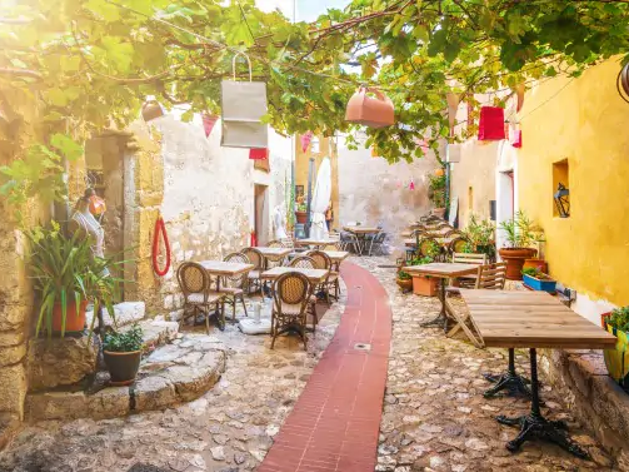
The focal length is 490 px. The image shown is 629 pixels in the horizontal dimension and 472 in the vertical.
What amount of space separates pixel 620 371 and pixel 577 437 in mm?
672

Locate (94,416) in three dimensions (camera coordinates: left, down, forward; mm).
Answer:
(1738, 1420, 3861)

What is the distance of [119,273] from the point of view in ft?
20.0

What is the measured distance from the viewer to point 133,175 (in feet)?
19.7

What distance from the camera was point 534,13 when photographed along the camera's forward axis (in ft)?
8.38

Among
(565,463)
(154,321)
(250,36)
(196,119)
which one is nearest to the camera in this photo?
(250,36)

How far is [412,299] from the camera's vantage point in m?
8.82

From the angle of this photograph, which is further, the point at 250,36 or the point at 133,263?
the point at 133,263

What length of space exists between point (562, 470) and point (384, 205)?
14.9 m

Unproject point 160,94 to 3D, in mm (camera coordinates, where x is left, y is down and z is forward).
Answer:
(1174, -1076, 3743)

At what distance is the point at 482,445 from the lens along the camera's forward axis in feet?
11.7

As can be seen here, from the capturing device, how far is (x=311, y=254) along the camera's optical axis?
26.4ft

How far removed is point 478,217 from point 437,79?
26.5 feet

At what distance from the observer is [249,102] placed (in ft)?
9.08

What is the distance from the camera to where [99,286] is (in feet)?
12.8

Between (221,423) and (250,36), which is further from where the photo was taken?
(221,423)

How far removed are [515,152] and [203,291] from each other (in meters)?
5.24

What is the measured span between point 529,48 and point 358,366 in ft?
11.8

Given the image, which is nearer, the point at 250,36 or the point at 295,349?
the point at 250,36

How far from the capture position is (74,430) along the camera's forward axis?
12.0ft

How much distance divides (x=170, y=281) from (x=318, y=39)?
15.6ft

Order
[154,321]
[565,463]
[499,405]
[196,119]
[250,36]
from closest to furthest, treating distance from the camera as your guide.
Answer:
[250,36], [565,463], [499,405], [154,321], [196,119]

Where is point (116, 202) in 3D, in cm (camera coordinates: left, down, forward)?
(243, -41, 603)
